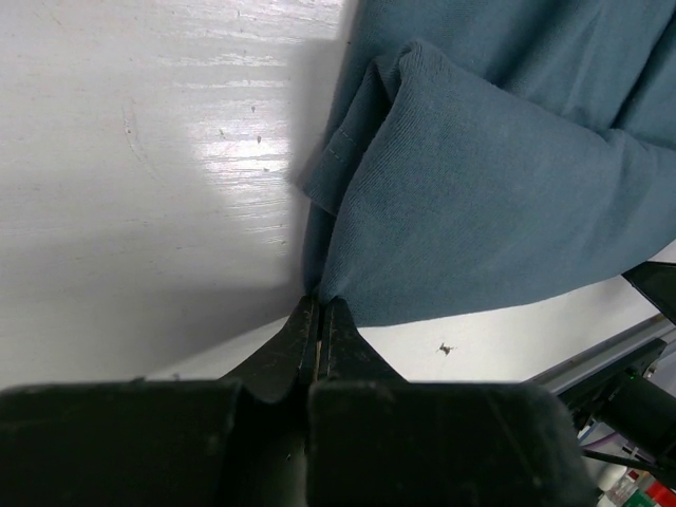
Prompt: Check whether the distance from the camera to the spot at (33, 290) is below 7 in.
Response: yes

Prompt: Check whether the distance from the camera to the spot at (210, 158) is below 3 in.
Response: no

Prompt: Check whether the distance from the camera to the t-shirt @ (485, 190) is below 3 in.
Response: no

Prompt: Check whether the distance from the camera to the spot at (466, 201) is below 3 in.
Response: no

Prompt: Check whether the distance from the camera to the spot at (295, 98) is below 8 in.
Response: yes

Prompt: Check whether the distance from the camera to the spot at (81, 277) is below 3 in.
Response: no

